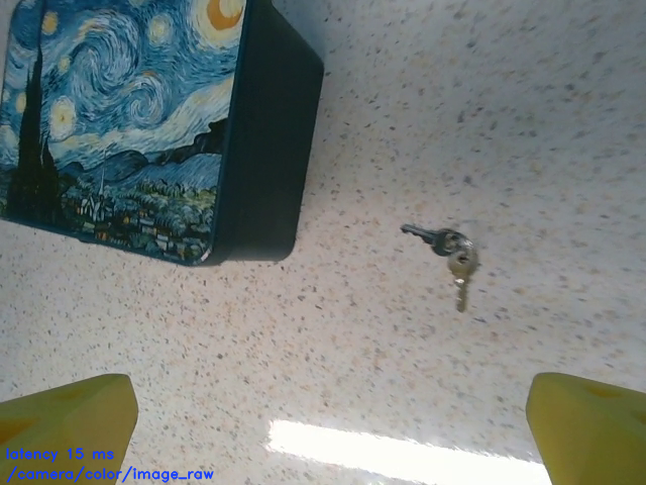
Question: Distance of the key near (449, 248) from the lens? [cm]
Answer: 19.6 cm

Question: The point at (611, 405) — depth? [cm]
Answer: 7.2 cm

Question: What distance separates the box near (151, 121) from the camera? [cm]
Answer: 18.0 cm

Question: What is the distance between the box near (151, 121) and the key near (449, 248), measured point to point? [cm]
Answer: 15.4 cm

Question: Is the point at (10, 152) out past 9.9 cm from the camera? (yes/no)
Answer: Yes

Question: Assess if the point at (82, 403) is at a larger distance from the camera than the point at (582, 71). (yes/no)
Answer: No

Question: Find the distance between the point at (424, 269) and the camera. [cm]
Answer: 20.2 cm

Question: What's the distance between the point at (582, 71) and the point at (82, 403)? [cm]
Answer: 22.0 cm

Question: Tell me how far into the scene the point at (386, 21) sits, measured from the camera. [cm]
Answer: 21.4 cm

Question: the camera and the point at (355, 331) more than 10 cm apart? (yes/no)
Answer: Yes

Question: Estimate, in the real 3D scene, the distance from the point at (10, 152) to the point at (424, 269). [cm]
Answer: 24.4 cm

